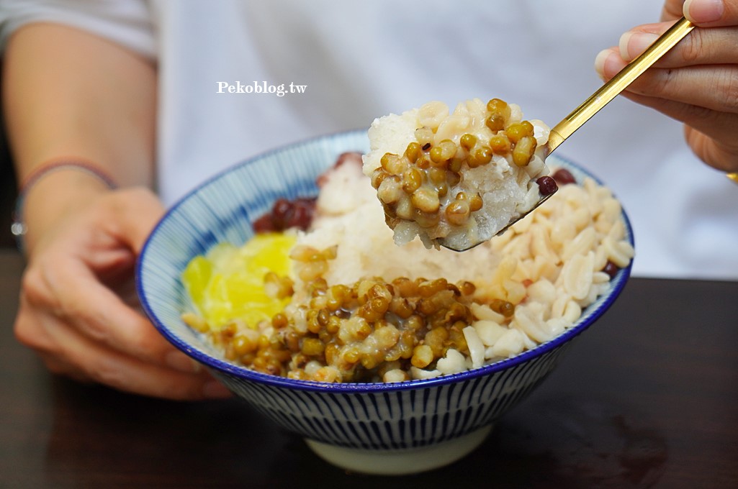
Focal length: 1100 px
The estimated width of the red beaded bracelet is 5.1cm.
In camera coordinates, the bowl foot has a depth of 39.6cm.
Comparing the red beaded bracelet with the gold spoon, the object at greater depth is the red beaded bracelet.
